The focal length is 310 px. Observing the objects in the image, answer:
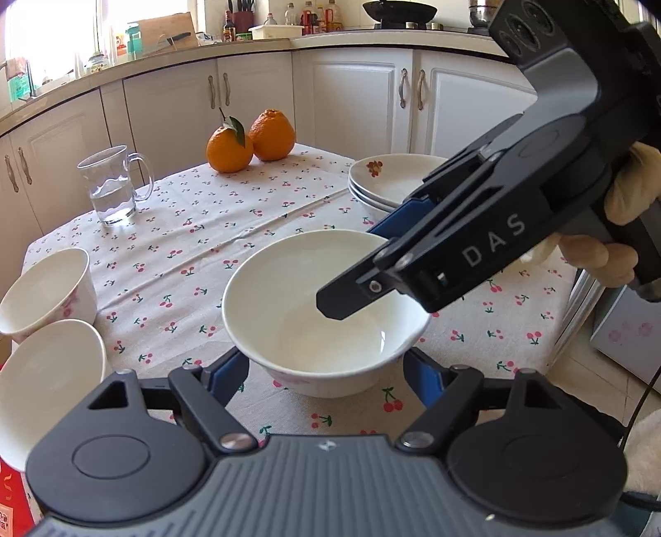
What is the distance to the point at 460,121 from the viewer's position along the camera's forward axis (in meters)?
0.816

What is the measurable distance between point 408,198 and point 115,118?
112.2 cm

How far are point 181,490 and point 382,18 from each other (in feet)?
4.590

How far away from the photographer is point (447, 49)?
69.5 cm

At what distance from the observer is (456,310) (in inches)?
9.06

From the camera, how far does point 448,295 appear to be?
0.284 ft

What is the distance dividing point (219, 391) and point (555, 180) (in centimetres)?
13.2

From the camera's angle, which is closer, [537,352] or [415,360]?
[415,360]

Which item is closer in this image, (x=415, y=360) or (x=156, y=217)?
(x=415, y=360)

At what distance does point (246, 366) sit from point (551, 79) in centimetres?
19.2

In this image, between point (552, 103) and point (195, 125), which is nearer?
point (552, 103)

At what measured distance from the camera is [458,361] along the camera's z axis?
193mm

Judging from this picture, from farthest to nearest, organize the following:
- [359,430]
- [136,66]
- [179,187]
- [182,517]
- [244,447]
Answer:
[136,66] > [179,187] > [359,430] > [244,447] > [182,517]

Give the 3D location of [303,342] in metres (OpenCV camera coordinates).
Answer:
(-0.013, 0.036, 0.169)

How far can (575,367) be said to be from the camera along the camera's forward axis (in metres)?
0.729

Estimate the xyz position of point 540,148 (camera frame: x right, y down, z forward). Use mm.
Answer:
(65, -39, 71)

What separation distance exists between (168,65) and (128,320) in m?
1.075

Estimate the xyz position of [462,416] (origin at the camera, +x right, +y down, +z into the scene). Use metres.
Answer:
(0.035, 0.036, 0.069)

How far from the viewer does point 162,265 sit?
0.925 ft

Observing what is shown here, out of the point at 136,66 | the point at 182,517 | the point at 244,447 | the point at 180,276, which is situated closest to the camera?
the point at 182,517

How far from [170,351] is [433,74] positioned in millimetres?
1020

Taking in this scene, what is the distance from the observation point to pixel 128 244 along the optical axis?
31.2 cm

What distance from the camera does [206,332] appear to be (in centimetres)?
21.7
